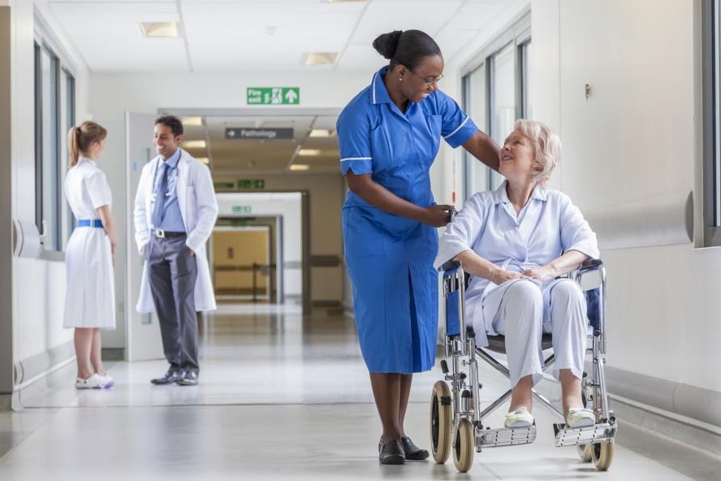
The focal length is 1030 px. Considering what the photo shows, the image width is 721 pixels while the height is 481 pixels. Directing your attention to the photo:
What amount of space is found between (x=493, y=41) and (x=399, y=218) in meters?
4.49

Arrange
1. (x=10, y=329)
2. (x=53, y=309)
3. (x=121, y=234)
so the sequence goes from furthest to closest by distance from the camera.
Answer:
1. (x=121, y=234)
2. (x=53, y=309)
3. (x=10, y=329)

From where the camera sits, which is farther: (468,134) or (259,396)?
(259,396)

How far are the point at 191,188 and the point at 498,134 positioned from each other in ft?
8.59

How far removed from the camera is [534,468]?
3.49 m

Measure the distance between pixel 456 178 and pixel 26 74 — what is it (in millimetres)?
4289

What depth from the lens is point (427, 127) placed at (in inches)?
144

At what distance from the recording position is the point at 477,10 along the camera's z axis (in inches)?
287

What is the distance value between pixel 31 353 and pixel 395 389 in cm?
323

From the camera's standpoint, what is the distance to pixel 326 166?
60.3 ft

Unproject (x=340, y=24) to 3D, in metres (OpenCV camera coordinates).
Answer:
(-0.15, -1.62, 7.78)

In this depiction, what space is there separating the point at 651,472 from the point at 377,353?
0.98 m

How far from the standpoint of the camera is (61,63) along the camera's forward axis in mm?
8076

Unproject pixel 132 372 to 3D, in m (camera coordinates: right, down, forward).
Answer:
(-1.66, 0.96, 7.47)

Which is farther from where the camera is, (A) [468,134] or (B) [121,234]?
(B) [121,234]

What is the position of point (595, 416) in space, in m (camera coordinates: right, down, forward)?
(0.73, 0.54, 3.20)

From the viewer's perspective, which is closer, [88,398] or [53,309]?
[88,398]

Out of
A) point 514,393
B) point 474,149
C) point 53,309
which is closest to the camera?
point 514,393

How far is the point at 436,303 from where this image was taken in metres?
3.69

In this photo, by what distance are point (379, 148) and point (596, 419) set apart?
1154 mm

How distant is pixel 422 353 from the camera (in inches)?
141

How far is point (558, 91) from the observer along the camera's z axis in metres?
6.04

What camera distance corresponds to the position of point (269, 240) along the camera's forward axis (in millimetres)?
33714
